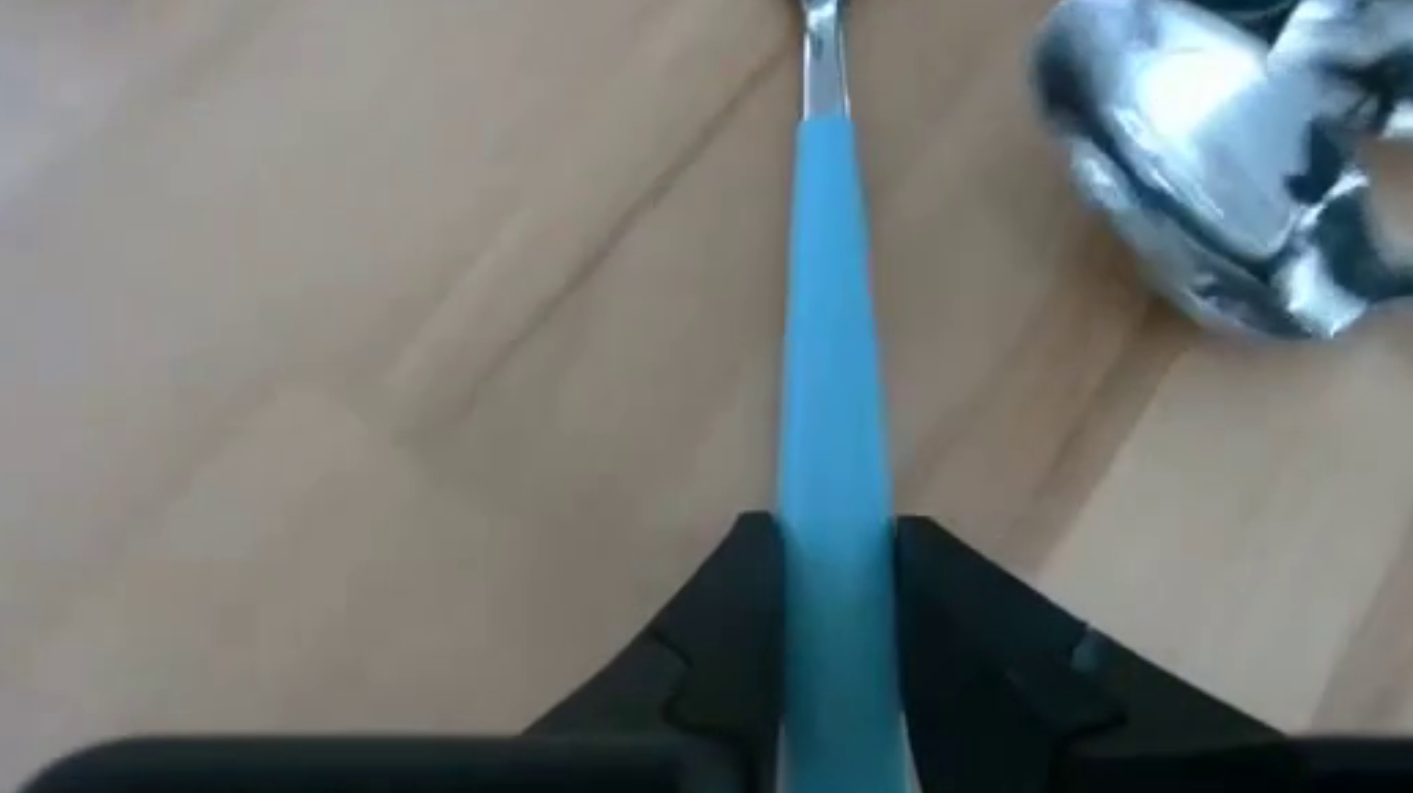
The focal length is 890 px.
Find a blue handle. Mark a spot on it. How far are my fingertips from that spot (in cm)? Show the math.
Where the fingertips would meet: pixel (833, 551), depth ≈ 10.9 cm
Blue handle: pixel (846, 777), depth ≈ 9.0 cm
Ahead = object depth - fingertip depth = 9.0 - 10.9 = -1.9 cm
Right of the fingertips ≈ -0.1 cm
Down from the fingertips ≈ 2.0 cm
Straight-line distance = √(ahead² + right² + down²) = √((-1.9)² + (-0.1)² + 2.0²) = 2.8 cm
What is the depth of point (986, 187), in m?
0.129
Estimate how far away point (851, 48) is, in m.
0.134
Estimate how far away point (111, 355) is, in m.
0.116
